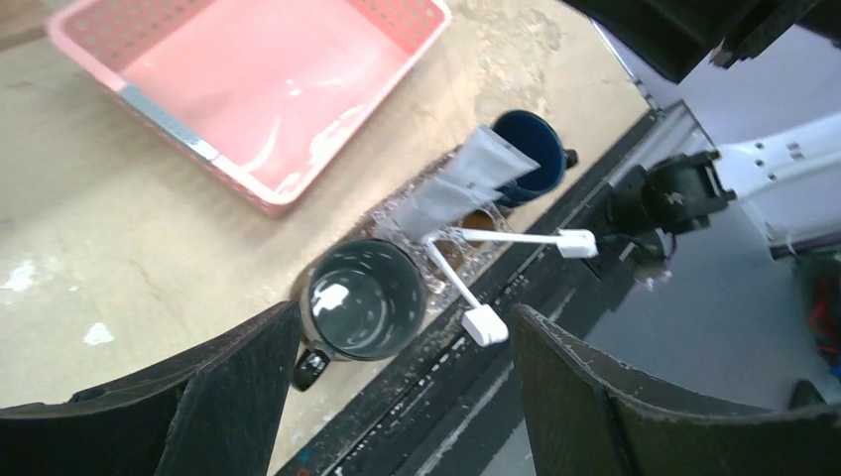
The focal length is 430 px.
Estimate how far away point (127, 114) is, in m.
0.383
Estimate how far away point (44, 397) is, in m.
0.315
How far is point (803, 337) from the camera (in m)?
0.697
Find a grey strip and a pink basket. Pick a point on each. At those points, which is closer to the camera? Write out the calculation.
Grey strip: at (147, 108), depth ≈ 31.2 cm
Pink basket: at (258, 78), depth ≈ 43.9 cm
Compare the depths: 31.2 < 43.9
Answer: grey strip
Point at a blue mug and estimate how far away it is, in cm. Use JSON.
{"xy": [521, 126], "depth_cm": 43.9}
